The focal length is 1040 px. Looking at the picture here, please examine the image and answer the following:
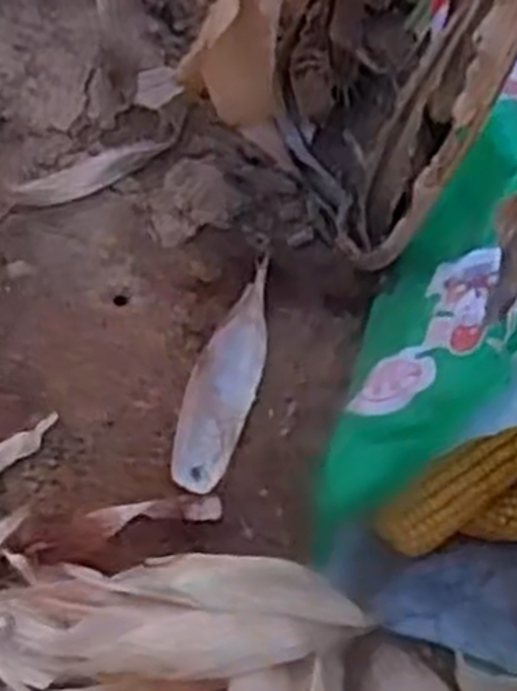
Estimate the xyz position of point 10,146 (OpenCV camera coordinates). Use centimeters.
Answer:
(-19.1, -15.1, 81.2)

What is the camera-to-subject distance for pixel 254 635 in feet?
2.133

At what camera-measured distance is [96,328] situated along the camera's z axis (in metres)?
0.789

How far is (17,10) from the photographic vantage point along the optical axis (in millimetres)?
929

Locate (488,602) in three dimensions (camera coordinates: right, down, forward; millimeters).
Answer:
(164, 184, 728)

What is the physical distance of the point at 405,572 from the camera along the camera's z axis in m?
0.739

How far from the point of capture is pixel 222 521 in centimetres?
75.2

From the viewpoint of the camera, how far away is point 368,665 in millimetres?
718

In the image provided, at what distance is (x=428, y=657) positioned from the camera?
28.37 inches

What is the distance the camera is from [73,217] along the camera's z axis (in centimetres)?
80.6

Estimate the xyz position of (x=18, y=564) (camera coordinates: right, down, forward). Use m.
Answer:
(-0.164, 0.150, 0.692)

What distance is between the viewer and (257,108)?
0.768 meters
